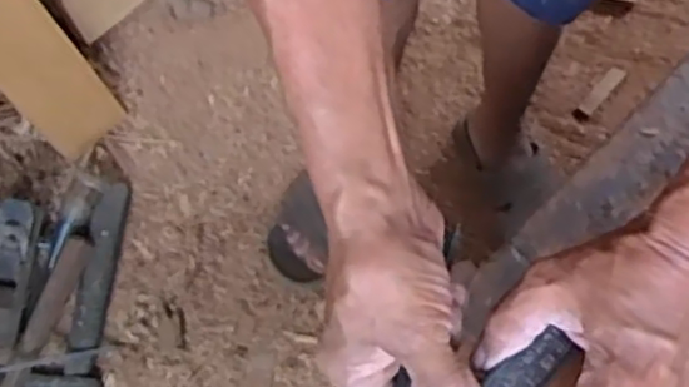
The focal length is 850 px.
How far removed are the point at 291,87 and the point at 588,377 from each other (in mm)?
192

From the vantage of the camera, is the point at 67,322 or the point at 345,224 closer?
the point at 345,224

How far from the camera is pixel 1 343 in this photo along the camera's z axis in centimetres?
106.7

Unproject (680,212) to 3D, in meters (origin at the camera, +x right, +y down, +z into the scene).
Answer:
(0.157, 0.009, 0.399)

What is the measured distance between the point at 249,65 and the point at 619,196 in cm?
79.6

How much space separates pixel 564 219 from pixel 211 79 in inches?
31.26

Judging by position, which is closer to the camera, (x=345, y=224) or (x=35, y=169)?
(x=345, y=224)

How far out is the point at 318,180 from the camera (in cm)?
40.4

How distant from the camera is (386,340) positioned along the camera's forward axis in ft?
1.316

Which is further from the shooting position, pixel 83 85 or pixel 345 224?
pixel 83 85

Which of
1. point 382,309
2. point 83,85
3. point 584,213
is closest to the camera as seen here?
point 382,309

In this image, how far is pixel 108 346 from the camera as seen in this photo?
1066mm

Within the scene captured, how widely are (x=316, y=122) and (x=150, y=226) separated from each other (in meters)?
0.794

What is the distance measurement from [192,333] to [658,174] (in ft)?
2.261

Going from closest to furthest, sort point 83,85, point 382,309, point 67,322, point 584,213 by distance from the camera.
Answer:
1. point 382,309
2. point 584,213
3. point 67,322
4. point 83,85

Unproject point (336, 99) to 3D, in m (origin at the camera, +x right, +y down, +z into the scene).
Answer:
(-0.004, -0.044, 0.396)

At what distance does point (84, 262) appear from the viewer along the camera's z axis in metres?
1.072

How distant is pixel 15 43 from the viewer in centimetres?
106.6

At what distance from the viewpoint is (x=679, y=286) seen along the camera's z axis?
40.2 centimetres

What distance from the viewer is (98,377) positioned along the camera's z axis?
1.049 meters

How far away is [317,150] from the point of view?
0.401 meters

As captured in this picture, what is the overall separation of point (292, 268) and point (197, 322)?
14.6 centimetres

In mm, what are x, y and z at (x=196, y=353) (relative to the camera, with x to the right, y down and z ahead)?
(-187, 202, 1073)
